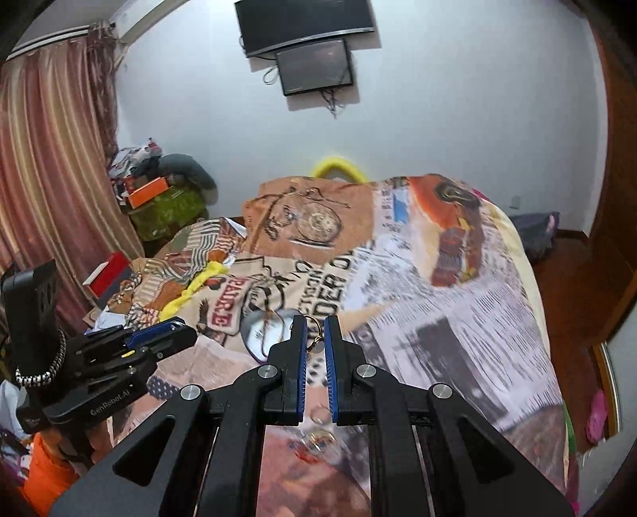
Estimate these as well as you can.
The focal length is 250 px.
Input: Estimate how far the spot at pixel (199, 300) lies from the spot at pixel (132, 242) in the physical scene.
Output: 1.56 m.
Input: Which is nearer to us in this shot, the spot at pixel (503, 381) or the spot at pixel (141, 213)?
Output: The spot at pixel (503, 381).
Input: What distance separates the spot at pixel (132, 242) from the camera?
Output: 1.50 m.
